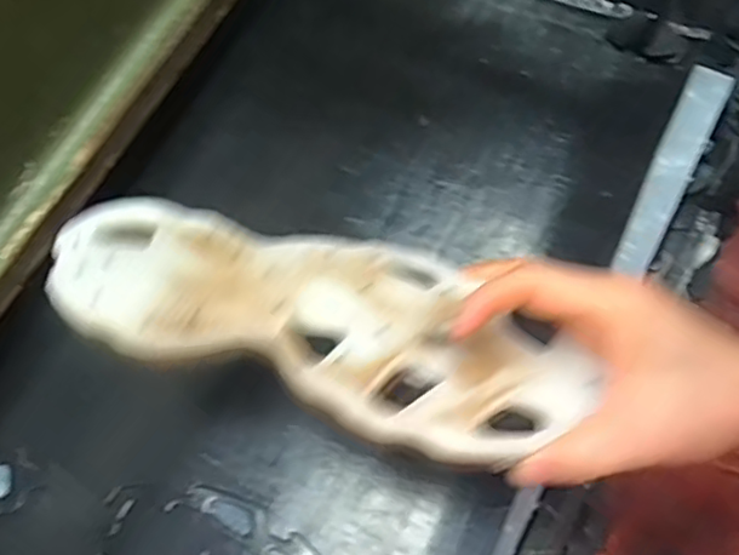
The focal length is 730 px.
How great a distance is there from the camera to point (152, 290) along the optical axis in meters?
0.34

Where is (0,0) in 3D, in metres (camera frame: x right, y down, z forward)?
(-0.185, -0.138, 0.365)

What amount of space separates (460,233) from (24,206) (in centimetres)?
25.7

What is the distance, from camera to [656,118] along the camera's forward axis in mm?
477

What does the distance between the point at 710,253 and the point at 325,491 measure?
300 millimetres

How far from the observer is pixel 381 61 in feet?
1.67

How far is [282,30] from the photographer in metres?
0.52

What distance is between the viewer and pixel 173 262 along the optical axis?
351mm

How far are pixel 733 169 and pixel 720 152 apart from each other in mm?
15

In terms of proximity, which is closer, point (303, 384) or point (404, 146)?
point (303, 384)

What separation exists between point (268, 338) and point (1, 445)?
20.8cm

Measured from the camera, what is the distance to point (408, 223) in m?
0.46

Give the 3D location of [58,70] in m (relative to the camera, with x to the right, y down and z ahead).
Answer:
(-0.175, -0.117, 0.412)

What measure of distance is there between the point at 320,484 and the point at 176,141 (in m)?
0.24

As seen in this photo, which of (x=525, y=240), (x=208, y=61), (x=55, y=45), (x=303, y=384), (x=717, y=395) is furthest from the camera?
(x=208, y=61)

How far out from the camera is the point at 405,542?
1.273ft

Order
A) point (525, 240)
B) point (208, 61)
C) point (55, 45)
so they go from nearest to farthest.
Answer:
point (55, 45) → point (525, 240) → point (208, 61)

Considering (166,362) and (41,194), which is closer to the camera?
(166,362)

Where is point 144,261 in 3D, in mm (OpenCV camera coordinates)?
(-108, -8, 350)

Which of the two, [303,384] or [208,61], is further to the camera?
[208,61]

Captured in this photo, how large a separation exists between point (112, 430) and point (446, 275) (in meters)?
0.22

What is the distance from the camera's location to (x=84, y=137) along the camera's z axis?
43.2cm

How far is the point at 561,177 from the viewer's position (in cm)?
46.7
